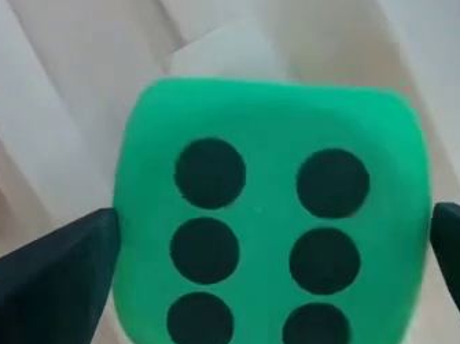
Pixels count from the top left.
Query: What left-right and up-down translation of the end effector aligns it with the green die, leaving depth alone, in inches? Use signs: + is left and up.
Result: 0.2, 0.5
